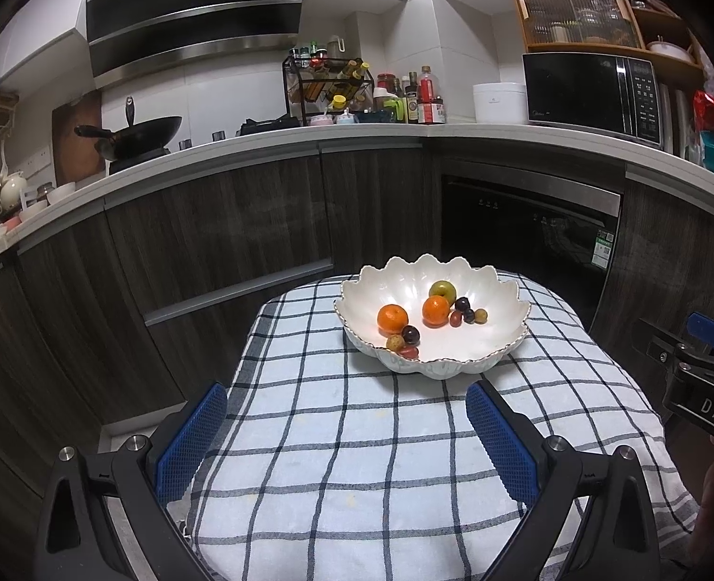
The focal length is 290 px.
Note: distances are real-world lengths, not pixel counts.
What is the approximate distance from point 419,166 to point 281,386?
2.647ft

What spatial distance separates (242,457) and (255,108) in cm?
127.2

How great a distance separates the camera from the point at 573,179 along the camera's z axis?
48.7 cm

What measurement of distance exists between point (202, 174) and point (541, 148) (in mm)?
818

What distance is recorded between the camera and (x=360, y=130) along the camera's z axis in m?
0.714

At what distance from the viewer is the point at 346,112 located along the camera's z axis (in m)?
0.958

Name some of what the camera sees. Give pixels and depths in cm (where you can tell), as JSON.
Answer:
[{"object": "fruit bowl", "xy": [481, 355]}, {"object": "cloth-covered table", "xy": [349, 451], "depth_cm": 26.4}]

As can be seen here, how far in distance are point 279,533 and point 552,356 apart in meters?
0.405

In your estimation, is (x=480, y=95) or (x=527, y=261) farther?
(x=480, y=95)

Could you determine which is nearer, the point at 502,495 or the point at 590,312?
the point at 502,495

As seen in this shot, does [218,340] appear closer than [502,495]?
No

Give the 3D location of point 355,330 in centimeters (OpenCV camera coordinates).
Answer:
(-0.3, 5.5, 40.0)

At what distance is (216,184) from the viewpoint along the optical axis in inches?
24.33

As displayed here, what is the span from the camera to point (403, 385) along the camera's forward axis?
34.6 cm

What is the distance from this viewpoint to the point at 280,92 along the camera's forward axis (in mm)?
1033

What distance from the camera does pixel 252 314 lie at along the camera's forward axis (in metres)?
0.803

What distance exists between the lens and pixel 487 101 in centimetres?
81.2

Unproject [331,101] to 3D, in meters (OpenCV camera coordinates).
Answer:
(-0.099, -0.787, 1.027)
